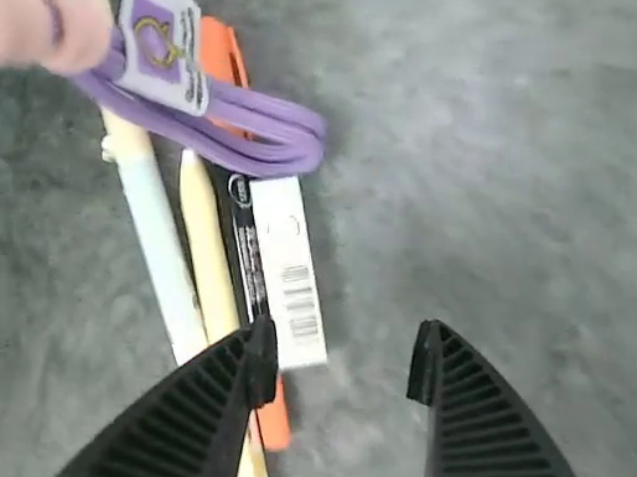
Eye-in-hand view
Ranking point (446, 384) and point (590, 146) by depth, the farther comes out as point (590, 146).
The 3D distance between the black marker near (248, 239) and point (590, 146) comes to 5.0 in.
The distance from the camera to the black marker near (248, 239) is 7.4 in.
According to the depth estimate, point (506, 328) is 7.8 in from the camera.
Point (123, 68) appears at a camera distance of 4.9 in.
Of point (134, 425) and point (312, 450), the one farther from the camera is point (312, 450).
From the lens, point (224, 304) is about 7.3 in away.
